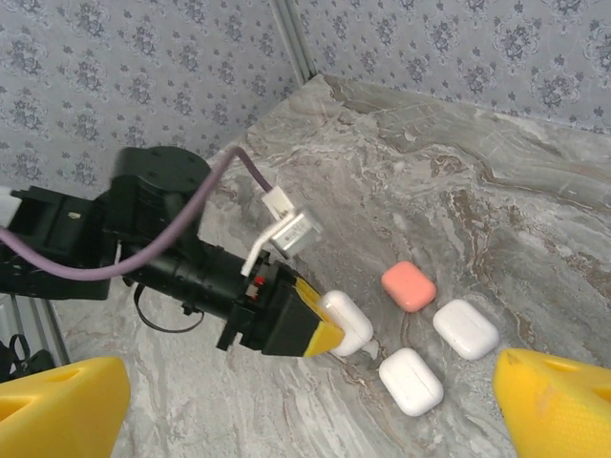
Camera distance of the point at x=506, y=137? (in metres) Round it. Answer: 0.54 metres
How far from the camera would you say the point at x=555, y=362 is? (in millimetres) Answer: 82 millimetres
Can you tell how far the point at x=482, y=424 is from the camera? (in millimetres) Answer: 325 millimetres
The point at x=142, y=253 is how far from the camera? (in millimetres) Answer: 246 millimetres
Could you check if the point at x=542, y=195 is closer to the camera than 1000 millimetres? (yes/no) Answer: Yes
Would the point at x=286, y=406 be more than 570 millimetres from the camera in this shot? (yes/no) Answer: No
